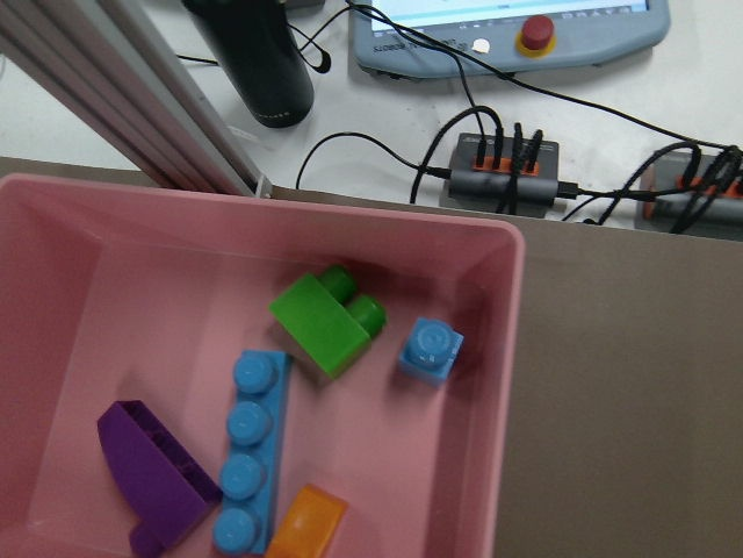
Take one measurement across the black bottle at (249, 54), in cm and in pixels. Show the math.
True size ~ 6.7 cm
Endpoints: (225, 70), (289, 31)
Size in pixels = sqrt((289 - 225)**2 + (70 - 31)**2) = 75 px
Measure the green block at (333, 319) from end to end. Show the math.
True size ~ 6.4 cm
Endpoints: (296, 282), (362, 348)
Size in pixels = sqrt((362 - 296)**2 + (348 - 282)**2) = 93 px
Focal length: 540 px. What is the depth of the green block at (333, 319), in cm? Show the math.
Distance = focal length * true size / size in pixels = 540 * 6.4 / 93 = 37.2 cm
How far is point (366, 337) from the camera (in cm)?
35.0
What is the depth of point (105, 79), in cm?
25.1
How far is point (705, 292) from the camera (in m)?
0.364
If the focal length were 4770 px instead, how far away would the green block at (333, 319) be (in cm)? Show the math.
Distance = focal length * true size / size in pixels = 4770 * 6.4 / 93 = 328.3 cm
